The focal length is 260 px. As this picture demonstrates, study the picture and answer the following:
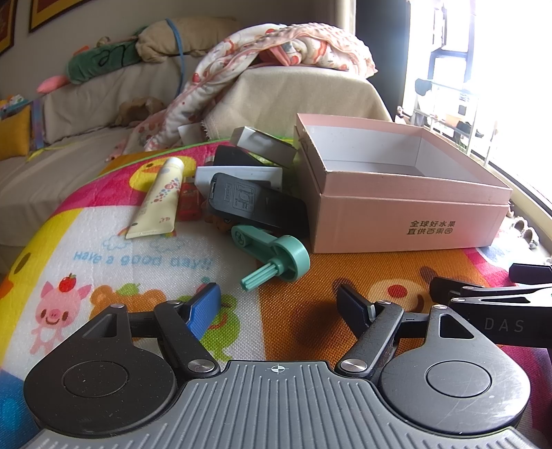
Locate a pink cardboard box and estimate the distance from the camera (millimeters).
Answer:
(407, 213), 185 millimeters

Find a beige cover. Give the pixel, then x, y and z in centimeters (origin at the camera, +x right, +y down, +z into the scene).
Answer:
[283, 92], at (1.3, -23.7, 42.3)

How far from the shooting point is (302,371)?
0.058m

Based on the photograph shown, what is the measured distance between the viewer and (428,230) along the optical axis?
194mm

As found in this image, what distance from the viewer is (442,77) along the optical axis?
2.163m

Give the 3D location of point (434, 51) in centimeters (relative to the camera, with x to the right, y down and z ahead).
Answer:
(185.4, -204.1, 208.5)

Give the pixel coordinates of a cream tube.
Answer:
(160,198)

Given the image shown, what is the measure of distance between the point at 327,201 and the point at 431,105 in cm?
278.0

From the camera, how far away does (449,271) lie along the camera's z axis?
182 mm

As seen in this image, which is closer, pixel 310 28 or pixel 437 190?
pixel 437 190

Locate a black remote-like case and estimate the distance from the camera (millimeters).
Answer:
(242, 202), 192 millimeters

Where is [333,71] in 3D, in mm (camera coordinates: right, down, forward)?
(116, -309, 446)

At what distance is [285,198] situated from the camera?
214 mm

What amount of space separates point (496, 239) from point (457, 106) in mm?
2669

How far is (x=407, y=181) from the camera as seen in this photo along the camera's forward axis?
0.171 meters

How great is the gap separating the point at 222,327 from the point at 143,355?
0.291 feet

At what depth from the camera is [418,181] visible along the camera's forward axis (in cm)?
17.1

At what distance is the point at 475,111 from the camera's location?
1442 millimetres

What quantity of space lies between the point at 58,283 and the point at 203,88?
43.9cm

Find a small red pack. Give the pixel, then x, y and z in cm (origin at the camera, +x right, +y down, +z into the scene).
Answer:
(190, 202), at (-8.4, -2.2, 24.3)

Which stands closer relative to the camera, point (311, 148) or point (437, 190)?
point (437, 190)

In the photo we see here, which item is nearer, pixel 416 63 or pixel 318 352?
pixel 318 352

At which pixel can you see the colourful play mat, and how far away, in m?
[145, 255], 0.186 m
